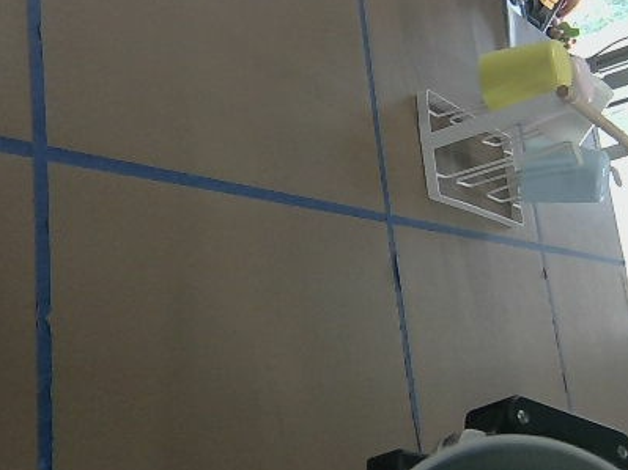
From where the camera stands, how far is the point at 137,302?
1.577 feet

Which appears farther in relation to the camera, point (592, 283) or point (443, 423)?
point (592, 283)

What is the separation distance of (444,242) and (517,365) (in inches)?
7.91

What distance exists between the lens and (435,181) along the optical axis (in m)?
0.831

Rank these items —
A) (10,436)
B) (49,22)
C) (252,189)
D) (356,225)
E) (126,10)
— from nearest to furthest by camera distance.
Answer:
(10,436), (49,22), (126,10), (252,189), (356,225)

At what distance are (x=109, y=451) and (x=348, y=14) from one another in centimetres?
51.7

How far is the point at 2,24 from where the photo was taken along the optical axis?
17.47 inches

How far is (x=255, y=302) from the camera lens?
569 millimetres

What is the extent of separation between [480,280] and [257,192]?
38.8 centimetres

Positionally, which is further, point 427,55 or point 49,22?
point 427,55

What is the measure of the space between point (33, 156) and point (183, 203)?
0.119m

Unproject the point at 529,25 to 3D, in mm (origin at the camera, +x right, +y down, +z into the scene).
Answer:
(364, -354, 1238)

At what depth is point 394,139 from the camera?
2.604 feet

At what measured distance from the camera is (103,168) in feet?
1.580

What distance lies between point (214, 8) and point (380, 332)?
32.9 centimetres

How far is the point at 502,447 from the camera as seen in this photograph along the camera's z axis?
0.220m

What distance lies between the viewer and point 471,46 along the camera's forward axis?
3.333ft

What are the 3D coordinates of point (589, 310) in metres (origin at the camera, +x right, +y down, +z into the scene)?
(0.433, 0.119, 1.163)

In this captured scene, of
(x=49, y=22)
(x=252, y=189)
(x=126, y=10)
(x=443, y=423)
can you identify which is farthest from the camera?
(x=443, y=423)

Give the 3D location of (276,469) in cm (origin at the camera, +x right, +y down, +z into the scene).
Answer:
(-2.8, 17.5, 54.8)

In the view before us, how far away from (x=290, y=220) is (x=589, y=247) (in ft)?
2.540

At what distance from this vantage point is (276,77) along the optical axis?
0.649m

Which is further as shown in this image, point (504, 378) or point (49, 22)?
point (504, 378)
